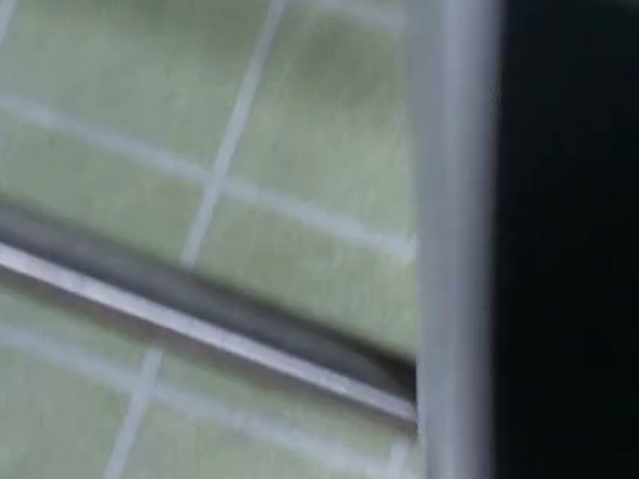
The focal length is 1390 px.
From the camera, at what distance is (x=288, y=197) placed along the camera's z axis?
0.866 ft

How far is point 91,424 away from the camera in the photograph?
252mm

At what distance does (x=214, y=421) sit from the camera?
0.839 feet

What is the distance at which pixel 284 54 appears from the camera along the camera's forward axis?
0.268 metres

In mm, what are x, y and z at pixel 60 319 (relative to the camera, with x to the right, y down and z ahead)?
(-48, 15, 255)

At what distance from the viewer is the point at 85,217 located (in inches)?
10.17

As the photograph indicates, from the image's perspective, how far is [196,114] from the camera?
26.4 cm

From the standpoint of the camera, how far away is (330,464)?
257mm

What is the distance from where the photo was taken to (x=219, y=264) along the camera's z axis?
0.260 metres

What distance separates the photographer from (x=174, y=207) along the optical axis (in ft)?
0.855
